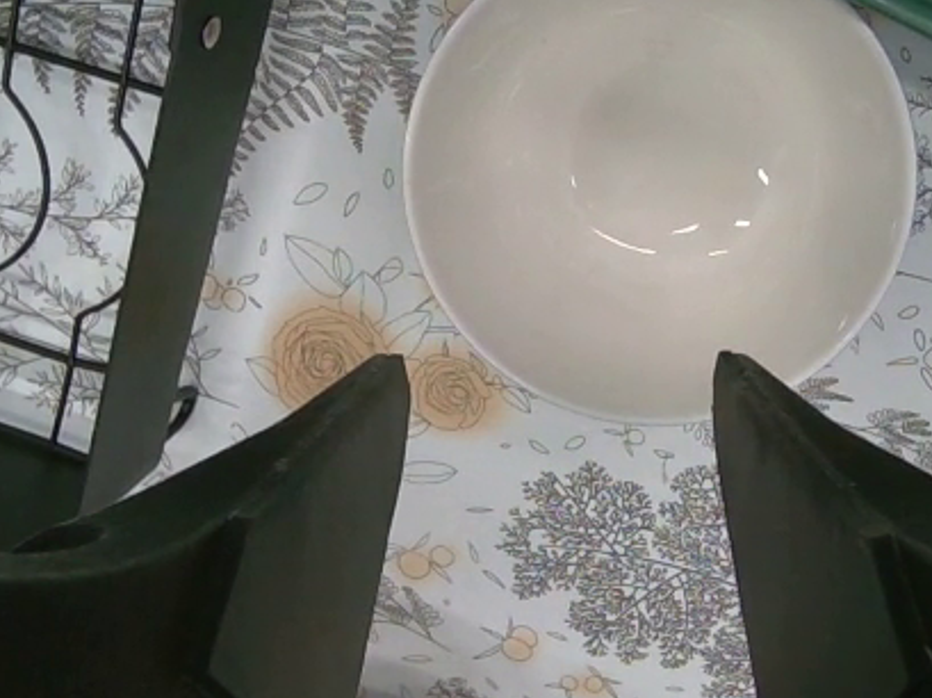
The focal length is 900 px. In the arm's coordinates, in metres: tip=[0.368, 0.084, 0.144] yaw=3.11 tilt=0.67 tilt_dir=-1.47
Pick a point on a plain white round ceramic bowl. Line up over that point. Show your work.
Plain white round ceramic bowl: at (659, 163)
Where the gripper would land: (606, 233)
Offset right in the image ≈ 0.016 m
Offset up in the image ≈ 0.023 m
Image right, in the arm's axes = (cos(yaw), sin(yaw)) = (cos(3.11), sin(3.11)) = (-1.000, 0.032)
Image up, in the arm's axes = (-sin(yaw), cos(yaw)) = (-0.032, -1.000)
Move = offset right × image right + offset up × image up = 0.016 × (-1.000, 0.032) + 0.023 × (-0.032, -1.000) = (-0.017, -0.022) m
Goal = tip + move = (0.368, 0.084) + (-0.017, -0.022) = (0.351, 0.062) m
Length of the move = √((-0.017)² + (-0.022)²) = 0.028 m
Lined up before moving (within 0.02 m)? 0.028 ≥ 0.02, so no
